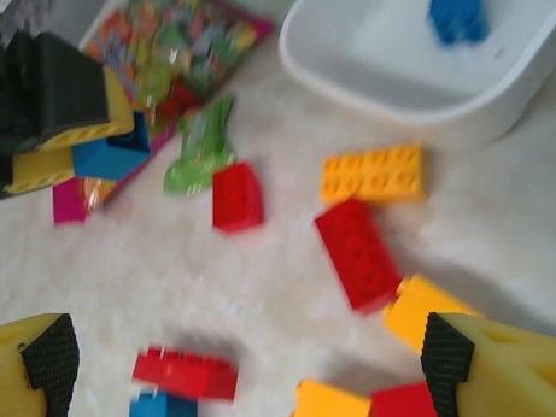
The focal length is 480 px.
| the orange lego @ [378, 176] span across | 3.3cm |
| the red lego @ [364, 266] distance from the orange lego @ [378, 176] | 5.7cm |
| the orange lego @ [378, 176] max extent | 6.4cm |
